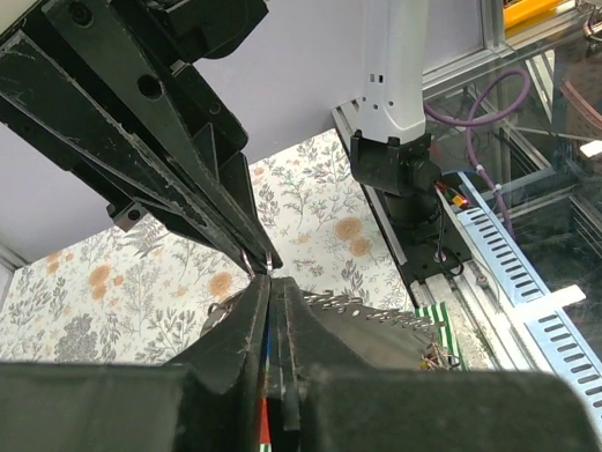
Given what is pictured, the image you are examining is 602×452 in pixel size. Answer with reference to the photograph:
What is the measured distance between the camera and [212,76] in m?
0.76

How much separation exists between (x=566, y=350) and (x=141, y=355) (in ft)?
1.70

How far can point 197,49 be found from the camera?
10.22 inches

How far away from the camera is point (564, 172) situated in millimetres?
571

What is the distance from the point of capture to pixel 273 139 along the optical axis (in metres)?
0.86

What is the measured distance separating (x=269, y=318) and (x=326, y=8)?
0.71 meters

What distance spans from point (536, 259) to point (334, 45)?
0.47 m

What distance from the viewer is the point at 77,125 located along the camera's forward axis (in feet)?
0.52

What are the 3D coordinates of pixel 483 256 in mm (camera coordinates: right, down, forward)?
(213, 35, 535)

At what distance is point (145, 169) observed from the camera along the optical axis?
162mm

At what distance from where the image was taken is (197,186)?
0.16 metres

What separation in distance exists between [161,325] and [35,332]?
269mm

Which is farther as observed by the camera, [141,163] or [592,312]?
[592,312]

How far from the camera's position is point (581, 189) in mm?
548

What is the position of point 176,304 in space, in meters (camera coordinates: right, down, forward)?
(-0.187, 0.117, 0.661)

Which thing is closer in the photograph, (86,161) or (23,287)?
(86,161)

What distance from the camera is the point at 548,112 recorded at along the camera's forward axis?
0.65m

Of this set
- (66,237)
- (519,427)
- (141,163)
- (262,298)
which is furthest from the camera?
(66,237)

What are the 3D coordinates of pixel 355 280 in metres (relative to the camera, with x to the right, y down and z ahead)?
(0.069, 0.069, 0.578)

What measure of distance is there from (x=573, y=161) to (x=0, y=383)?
2.176 ft

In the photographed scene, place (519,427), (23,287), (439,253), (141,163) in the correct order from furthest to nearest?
(23,287)
(439,253)
(141,163)
(519,427)

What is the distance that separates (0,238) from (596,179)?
1.04m

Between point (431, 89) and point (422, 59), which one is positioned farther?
point (431, 89)
